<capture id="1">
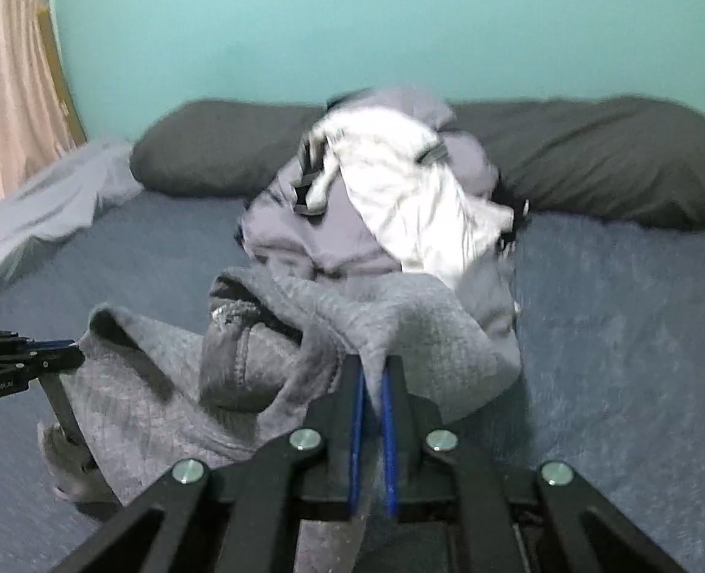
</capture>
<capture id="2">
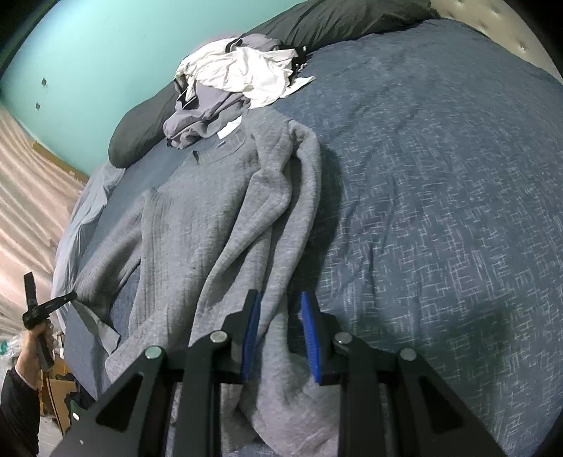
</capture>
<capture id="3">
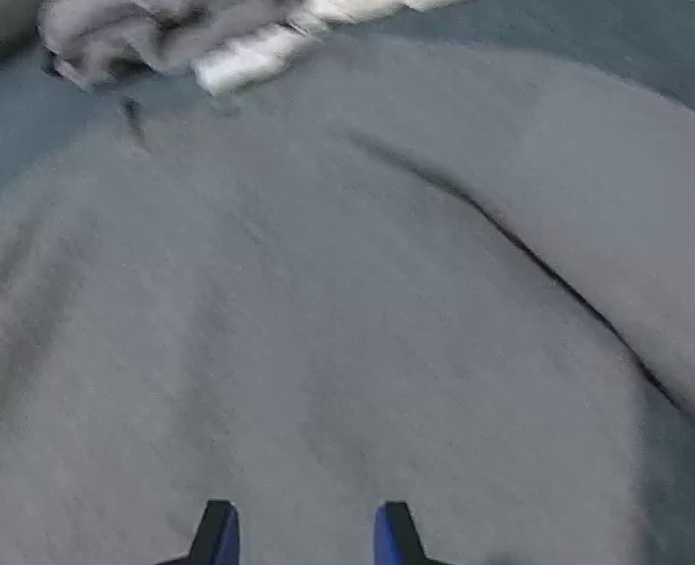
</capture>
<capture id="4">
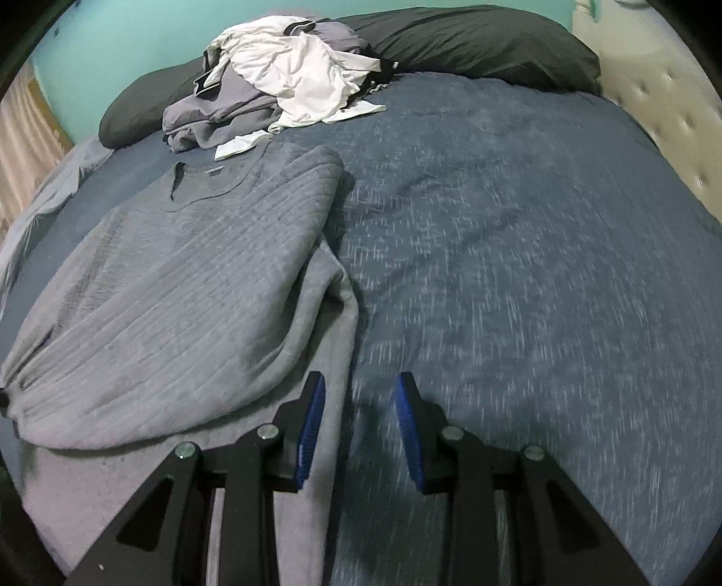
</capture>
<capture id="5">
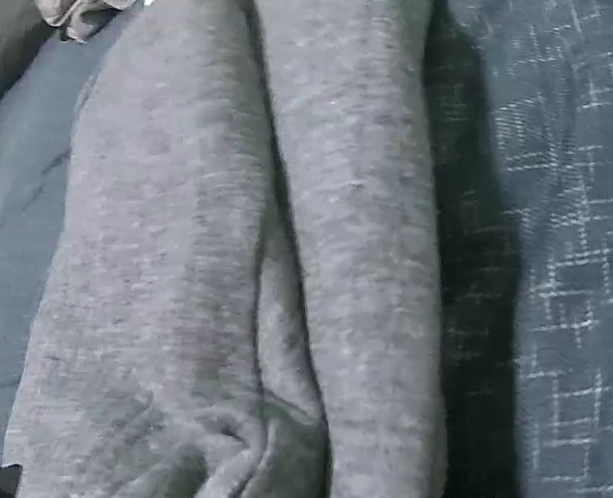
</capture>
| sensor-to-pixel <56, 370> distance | 7.1 in |
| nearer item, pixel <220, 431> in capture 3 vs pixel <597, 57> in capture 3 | pixel <220, 431> in capture 3 |
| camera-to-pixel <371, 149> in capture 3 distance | 12.1 in |
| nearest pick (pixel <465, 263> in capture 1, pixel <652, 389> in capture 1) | pixel <652, 389> in capture 1 |
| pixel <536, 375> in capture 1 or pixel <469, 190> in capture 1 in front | pixel <536, 375> in capture 1 |
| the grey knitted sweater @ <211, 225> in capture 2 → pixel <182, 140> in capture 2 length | 19.2 in |
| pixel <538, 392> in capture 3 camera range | 7.6 in |
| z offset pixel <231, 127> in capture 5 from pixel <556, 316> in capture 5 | 2.2 in |
